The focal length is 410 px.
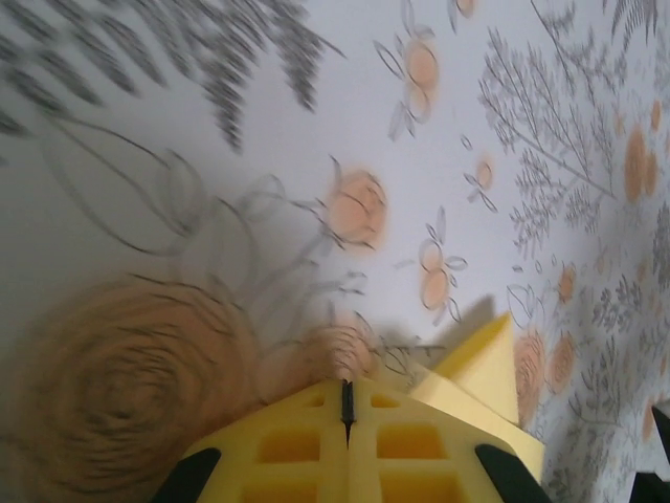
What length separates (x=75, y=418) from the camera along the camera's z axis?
0.200ft

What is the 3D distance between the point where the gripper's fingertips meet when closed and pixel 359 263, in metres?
0.032

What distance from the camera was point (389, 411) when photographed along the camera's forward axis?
75 mm

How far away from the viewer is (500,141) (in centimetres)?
13.8

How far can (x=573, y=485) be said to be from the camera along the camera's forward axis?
0.716 feet

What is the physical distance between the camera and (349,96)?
0.092 meters

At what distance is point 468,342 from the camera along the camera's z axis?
0.133 metres

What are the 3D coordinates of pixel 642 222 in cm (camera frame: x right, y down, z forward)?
(20.4, -2.0, 27.2)

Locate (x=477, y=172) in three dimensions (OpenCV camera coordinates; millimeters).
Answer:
(44, -25, 130)

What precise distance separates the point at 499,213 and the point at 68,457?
0.134 metres

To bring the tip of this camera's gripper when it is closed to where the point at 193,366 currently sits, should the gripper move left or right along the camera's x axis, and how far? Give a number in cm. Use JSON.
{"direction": "left", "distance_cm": 2.8}

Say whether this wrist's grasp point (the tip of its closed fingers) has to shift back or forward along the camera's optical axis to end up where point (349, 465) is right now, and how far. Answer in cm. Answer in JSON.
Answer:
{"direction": "back", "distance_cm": 3.5}

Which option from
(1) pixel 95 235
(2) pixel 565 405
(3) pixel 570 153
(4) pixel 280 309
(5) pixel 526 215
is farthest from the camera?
(2) pixel 565 405

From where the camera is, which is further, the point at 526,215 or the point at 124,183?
the point at 526,215

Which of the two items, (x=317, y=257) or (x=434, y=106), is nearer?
(x=317, y=257)

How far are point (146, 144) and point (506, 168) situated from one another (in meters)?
0.119

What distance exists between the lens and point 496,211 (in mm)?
140

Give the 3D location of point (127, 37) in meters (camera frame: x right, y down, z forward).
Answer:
(-0.032, -0.033, 0.061)

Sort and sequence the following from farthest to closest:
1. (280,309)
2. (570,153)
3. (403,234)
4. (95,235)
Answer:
(570,153) → (403,234) → (280,309) → (95,235)

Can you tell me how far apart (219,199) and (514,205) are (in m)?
0.114

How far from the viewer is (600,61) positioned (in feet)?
0.642

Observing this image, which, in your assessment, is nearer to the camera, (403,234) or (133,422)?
(133,422)

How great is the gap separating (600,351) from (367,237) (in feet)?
0.669

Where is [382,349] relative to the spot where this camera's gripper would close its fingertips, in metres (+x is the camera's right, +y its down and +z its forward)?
(0.010, -0.009, 0.012)

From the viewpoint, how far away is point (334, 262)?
93 millimetres

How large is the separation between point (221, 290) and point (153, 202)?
0.020 m
